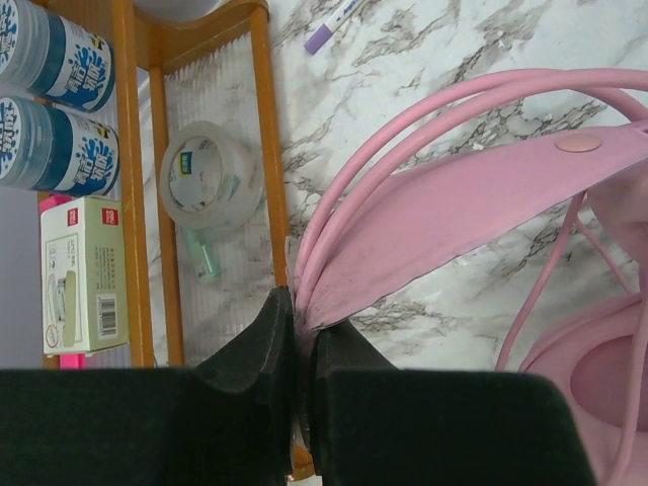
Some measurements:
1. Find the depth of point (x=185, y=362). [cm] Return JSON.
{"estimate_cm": 48.0}
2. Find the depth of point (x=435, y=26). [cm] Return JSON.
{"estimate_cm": 35.5}
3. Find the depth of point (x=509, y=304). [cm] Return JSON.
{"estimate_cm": 31.6}
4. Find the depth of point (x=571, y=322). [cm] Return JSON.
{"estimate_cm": 21.2}
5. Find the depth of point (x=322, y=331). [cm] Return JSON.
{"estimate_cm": 9.9}
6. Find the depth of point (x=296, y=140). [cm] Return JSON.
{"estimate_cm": 42.4}
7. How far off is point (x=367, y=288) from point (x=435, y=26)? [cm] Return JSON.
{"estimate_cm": 33.9}
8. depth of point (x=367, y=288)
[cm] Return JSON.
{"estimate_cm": 10.3}
